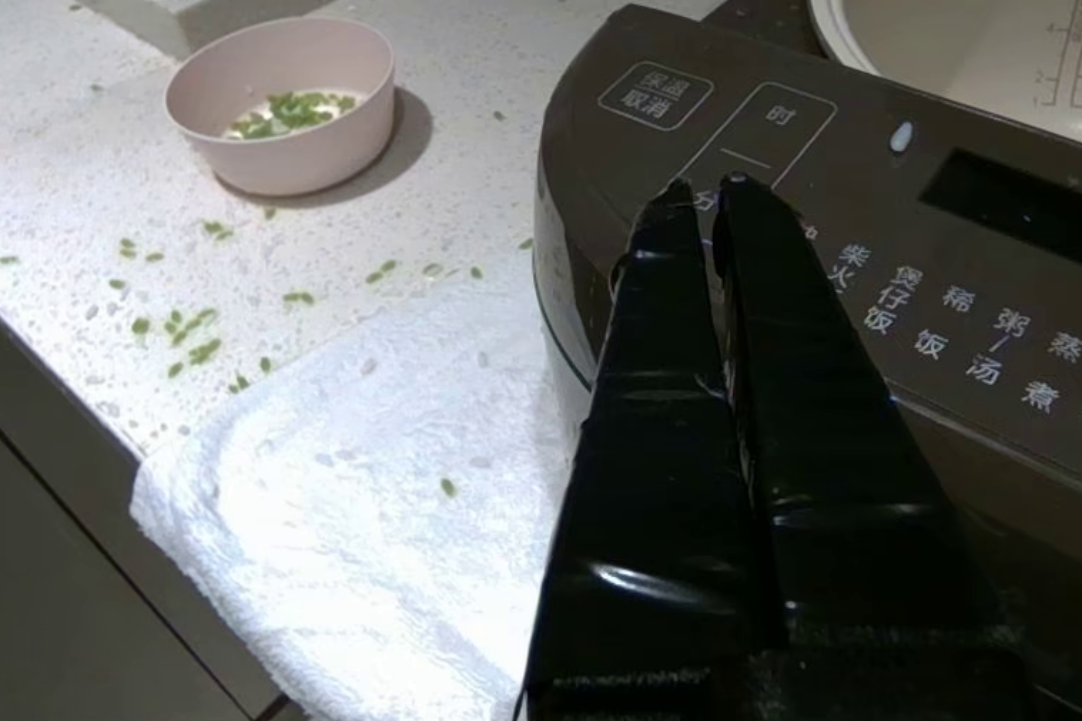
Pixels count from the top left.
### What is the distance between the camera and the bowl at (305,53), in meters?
around 0.534 m

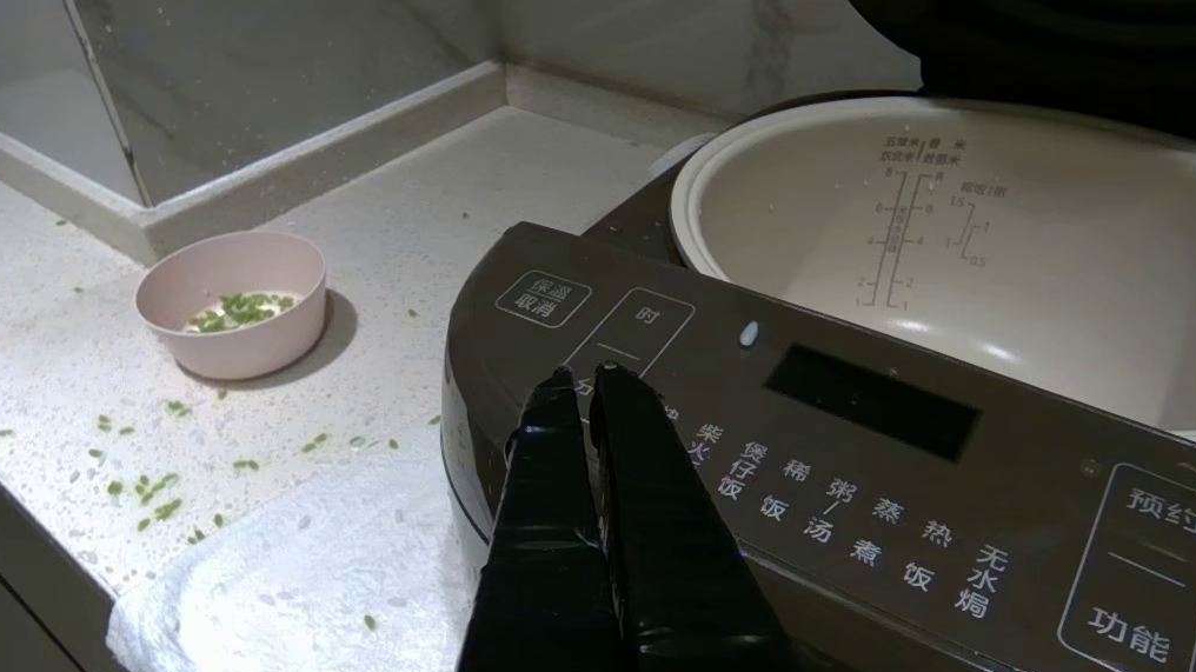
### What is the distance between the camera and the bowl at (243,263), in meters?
around 0.531 m

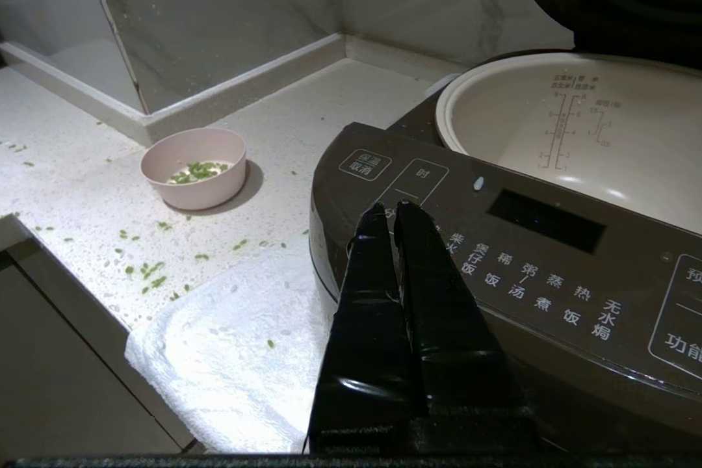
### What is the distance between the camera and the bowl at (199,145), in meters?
around 0.530 m

